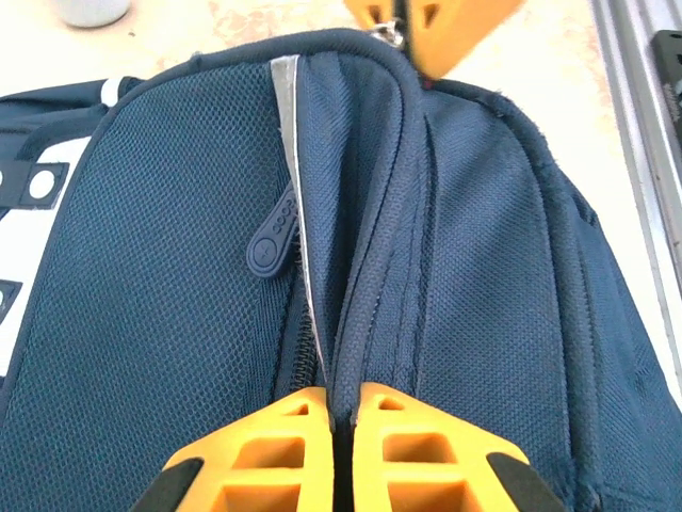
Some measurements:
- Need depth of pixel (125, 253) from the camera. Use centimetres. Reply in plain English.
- From the viewpoint of this photo, pixel (125, 253) is 14.1 cm away.
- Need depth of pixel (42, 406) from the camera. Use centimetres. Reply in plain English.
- From the viewpoint of this photo, pixel (42, 406) is 14.0 cm away.
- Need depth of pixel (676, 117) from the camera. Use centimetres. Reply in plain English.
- From the viewpoint of this photo, pixel (676, 117) is 33.9 cm away.
